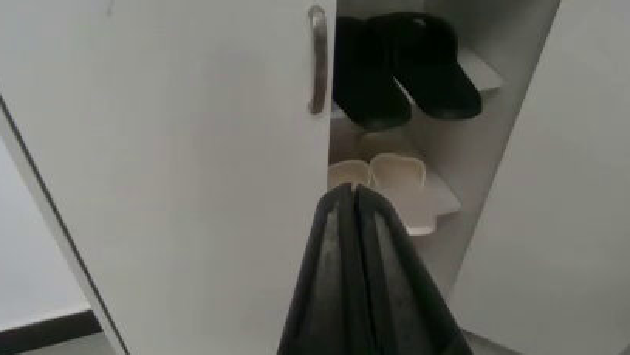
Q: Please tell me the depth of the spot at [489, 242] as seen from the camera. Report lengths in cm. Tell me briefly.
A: Roughly 64.4 centimetres.
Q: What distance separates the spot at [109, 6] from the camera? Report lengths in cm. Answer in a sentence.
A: The depth is 30.8 centimetres.
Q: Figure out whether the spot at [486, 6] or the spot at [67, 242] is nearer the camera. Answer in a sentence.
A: Pretty sure it's the spot at [67, 242].
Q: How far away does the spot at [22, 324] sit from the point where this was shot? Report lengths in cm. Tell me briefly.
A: 82.6 centimetres from the camera.
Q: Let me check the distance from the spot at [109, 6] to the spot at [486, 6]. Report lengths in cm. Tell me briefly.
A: Somewhere around 41.6 centimetres.
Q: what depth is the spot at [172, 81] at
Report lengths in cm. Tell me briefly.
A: Around 35.5 centimetres.
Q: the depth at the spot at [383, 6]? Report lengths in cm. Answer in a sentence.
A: That's 68.7 centimetres.
